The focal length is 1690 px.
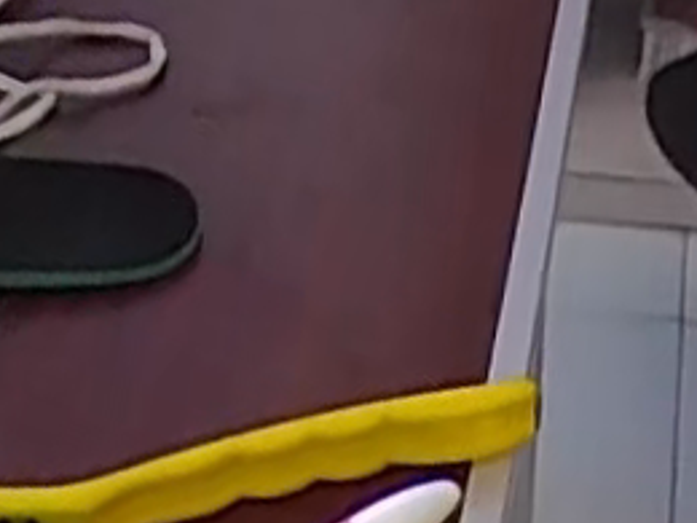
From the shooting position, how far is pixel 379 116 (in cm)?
107.2

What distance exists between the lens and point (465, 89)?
1.044 m

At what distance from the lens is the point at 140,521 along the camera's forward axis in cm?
44.5

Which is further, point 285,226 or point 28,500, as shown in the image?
point 285,226

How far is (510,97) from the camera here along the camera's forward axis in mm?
1047

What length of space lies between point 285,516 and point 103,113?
20.8cm

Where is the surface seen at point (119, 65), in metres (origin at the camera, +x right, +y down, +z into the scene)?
(-0.086, -0.074, 0.635)

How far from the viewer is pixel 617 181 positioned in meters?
1.427

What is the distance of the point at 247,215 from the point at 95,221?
5.3 cm

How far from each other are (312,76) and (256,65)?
0.125 feet

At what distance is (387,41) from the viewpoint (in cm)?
100.4

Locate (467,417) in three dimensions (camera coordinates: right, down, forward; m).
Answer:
(0.032, 0.042, 0.452)

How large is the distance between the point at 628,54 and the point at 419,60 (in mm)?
575

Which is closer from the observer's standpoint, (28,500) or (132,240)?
(28,500)

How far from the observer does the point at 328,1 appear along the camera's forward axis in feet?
3.184

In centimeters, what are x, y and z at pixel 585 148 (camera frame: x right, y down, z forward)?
(19.6, -9.3, 139.5)

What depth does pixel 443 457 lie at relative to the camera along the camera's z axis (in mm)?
458

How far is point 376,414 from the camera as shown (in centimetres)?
45.0

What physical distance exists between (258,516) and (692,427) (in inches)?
38.62

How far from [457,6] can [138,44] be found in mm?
357
